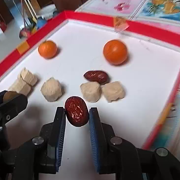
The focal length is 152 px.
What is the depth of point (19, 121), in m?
0.187
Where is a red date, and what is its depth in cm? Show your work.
Pixel: (96, 76)
Endpoints: (85, 72), (109, 80)
Size in the image = sqrt((109 - 85)^2 + (80 - 72)^2) = 25 px
Real size: about 3.2 cm
Depth = focal length * real size / size in the image = 152 * 3.2 / 25 = 19.5 cm
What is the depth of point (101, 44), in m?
0.244
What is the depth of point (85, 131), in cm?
15.4
